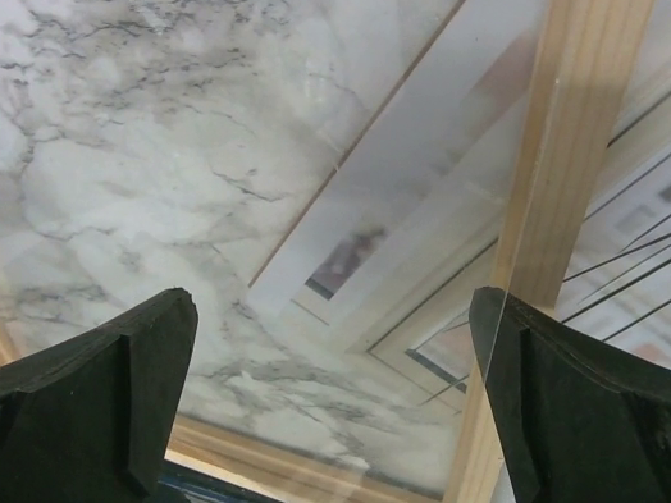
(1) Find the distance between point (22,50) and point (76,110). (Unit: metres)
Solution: Just about 0.03 m.
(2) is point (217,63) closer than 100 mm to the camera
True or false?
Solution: False
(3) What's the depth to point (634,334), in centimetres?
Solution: Looks like 17 cm.
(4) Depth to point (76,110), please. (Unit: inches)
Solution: 8 in or so.
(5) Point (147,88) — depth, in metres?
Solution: Depth: 0.18 m.
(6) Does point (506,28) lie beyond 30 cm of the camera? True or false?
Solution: False
